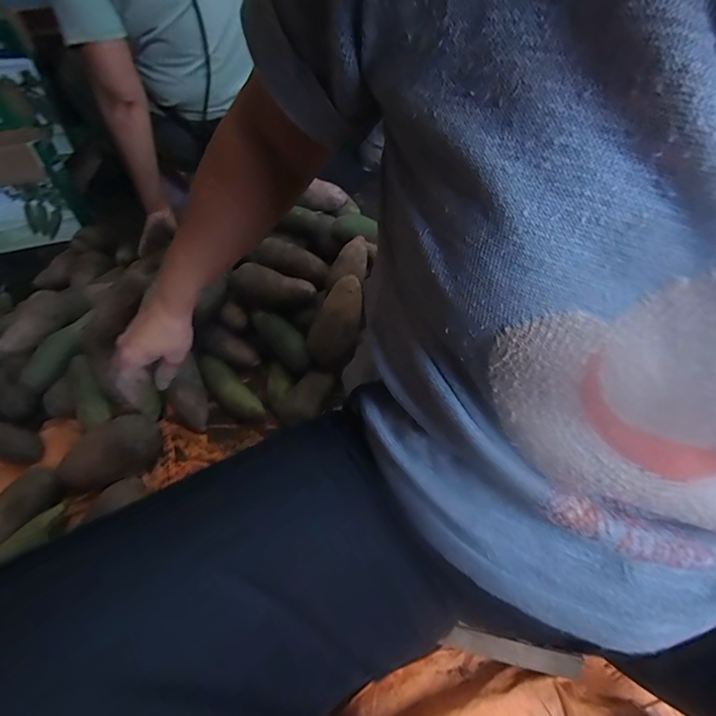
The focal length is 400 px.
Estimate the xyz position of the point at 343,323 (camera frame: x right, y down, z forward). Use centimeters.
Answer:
(-2.6, -6.1, 70.5)

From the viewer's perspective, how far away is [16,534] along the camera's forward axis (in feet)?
1.957

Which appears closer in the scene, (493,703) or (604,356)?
(604,356)

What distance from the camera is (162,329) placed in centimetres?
42.7

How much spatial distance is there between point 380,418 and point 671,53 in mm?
222

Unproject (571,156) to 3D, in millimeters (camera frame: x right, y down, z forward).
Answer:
(68, -64, 127)

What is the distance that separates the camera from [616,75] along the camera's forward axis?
11.4cm

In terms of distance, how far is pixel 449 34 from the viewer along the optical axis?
0.430ft

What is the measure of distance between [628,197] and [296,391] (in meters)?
0.649

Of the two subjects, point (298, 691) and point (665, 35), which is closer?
point (665, 35)

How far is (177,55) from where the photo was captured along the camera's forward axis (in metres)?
0.792

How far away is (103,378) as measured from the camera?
0.682 metres

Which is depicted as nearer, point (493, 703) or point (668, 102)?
point (668, 102)

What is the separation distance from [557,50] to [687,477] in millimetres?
166

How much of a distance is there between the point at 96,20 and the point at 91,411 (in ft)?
2.243

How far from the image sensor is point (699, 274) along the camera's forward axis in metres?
0.122

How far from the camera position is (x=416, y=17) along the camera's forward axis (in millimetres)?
134

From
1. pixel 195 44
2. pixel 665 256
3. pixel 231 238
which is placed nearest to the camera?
pixel 665 256

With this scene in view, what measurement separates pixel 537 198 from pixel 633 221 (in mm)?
30

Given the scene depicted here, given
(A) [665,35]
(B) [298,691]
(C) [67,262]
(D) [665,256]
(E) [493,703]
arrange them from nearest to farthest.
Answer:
(A) [665,35] < (D) [665,256] < (B) [298,691] < (E) [493,703] < (C) [67,262]

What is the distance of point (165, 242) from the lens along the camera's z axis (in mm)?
1002

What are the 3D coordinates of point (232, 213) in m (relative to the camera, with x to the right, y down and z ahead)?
(-0.122, -0.141, 0.386)

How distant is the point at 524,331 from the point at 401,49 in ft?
0.369
